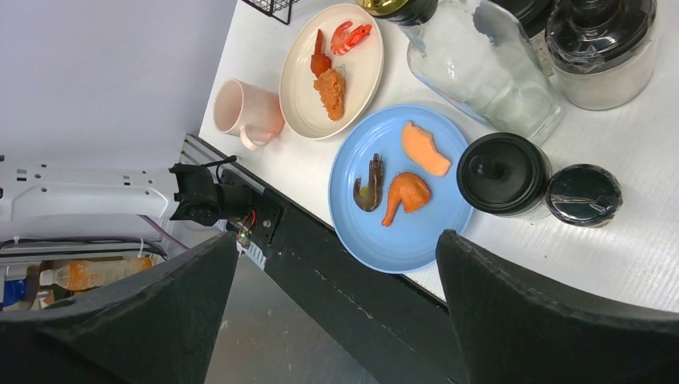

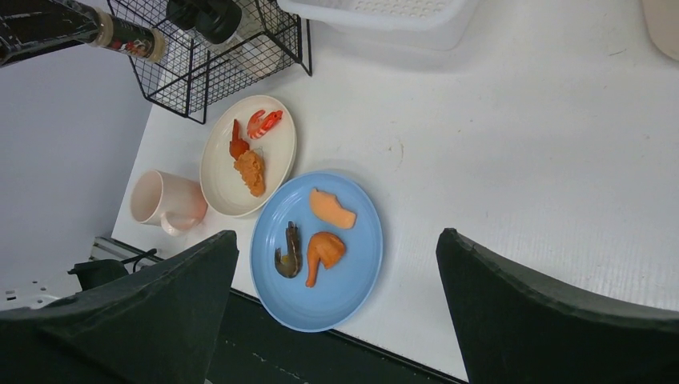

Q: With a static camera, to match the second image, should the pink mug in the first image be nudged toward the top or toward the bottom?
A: toward the bottom
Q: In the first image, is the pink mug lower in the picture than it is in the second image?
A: no
